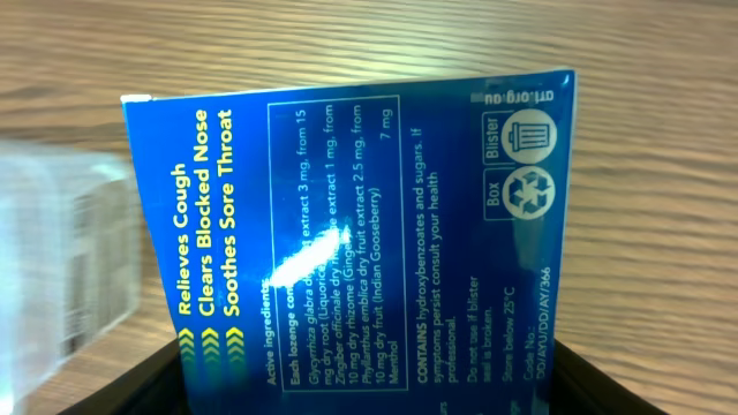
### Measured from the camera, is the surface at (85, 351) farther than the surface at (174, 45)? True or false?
true

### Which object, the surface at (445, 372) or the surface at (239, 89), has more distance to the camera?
the surface at (239, 89)

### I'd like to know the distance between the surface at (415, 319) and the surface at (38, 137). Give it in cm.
29.3 centimetres

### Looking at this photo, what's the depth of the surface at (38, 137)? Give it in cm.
24.3 centimetres

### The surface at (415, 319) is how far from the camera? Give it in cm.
6.5 centimetres

